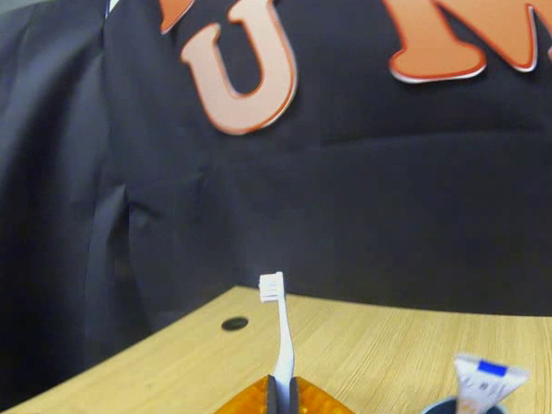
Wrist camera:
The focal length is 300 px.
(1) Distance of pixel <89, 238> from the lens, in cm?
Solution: About 72.5cm.
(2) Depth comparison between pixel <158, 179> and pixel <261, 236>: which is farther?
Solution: Looks like pixel <158, 179>.
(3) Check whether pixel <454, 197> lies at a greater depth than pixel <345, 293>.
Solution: Nope
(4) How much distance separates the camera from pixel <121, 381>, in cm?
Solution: Close to 47.5cm.
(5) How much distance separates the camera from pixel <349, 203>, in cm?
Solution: Estimated at 51.1cm.
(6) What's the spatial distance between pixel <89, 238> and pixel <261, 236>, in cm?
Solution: Roughly 51.4cm in a straight line.
